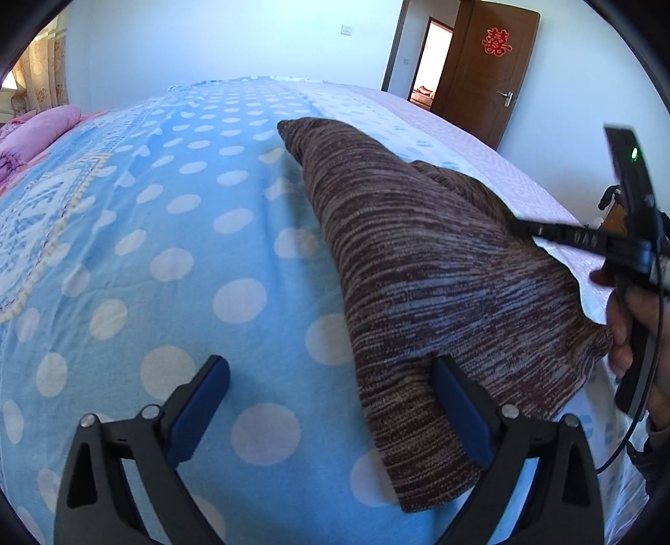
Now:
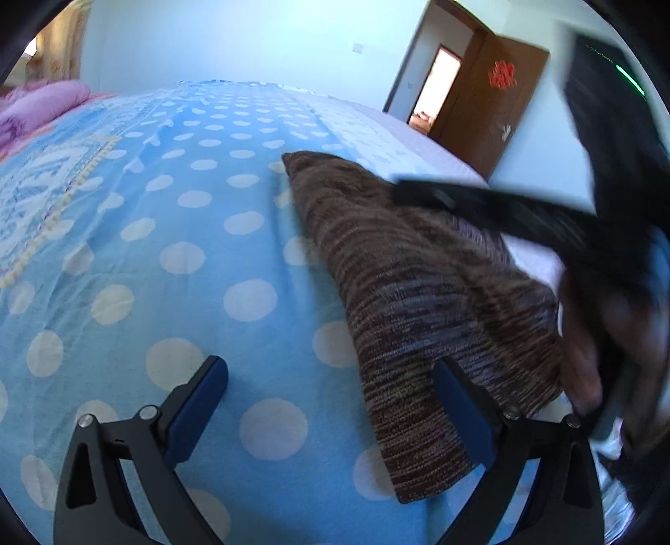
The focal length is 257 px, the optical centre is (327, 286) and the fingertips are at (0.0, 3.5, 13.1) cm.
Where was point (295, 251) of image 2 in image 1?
[286, 244]
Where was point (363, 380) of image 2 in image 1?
[360, 385]
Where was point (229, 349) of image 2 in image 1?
[222, 352]
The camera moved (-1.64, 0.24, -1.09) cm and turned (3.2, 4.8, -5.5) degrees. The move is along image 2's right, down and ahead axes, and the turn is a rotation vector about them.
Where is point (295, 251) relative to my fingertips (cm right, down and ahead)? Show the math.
Match in image 1: (286, 244)
Lens distortion: small
With the camera's turn undone = (286, 244) rotated by (-3.2, -4.8, 5.5) degrees = (268, 253)
Disparity in x = 268 - 295 = -27 px
Pixels from centre = 268 - 327 = -59 px
Depth = (focal length × move right - pixels from centre × move ahead) / disparity = (257 × (-1.64) - (-59) × (-1.09)) / (-27) = (-421.48 - 64.31) / (-27) = -485.79 / (-27) = 18.0 cm
Right of the camera = (x - centre x) × depth / focal length = (295 - 327) × 18.0 / 257 = -2.2 cm
Down from the camera = (y - centre y) × depth / focal length = (251 - 286) × 18.0 / 257 = -2.5 cm
Offset = (right, down, depth) - fingertips = (-2.2, -2.5, 18.0) - (0.0, 3.5, 13.1) = (-2.2, -6.0, 4.9) cm
If I closed now, would that point be between the fingertips? no
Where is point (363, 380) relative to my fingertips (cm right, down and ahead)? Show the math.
Match in image 1: (360, 385)
Lens distortion: small
With the camera's turn undone = (360, 385) rotated by (-3.2, -4.8, 5.5) degrees = (328, 403)
Disparity in x = 328 - 363 = -35 px
Pixels from centre = 328 - 327 = 1 px
Depth = (focal length × move right - pixels from centre × move ahead) / disparity = (257 × (-1.64) - 1 × (-1.09)) / (-35) = (-421.48 - (-1.09)) / (-35) = -420.39 / (-35) = 12.0 cm
Right of the camera ≈ 1.8 cm
Down from the camera ≈ 4.7 cm
Offset = (right, down, depth) - fingertips = (1.8, 4.7, 12.0) - (0.0, 3.5, 13.1) = (1.8, 1.2, -1.1) cm
If I closed now, would that point be between the fingertips? yes
